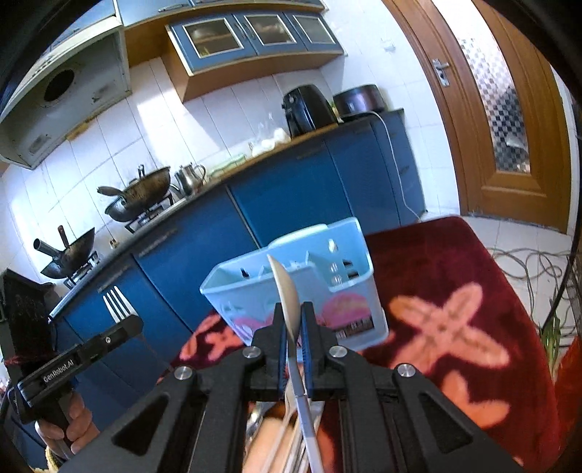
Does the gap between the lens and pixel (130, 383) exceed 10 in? yes
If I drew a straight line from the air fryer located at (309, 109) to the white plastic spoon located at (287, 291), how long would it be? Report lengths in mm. approx. 1156 mm
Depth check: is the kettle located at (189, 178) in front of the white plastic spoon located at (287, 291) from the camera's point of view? no
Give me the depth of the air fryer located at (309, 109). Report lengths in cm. approx. 98.3 cm
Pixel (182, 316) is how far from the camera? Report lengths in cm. approx. 67.6 cm
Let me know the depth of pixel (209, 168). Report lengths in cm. approx. 110.2 cm
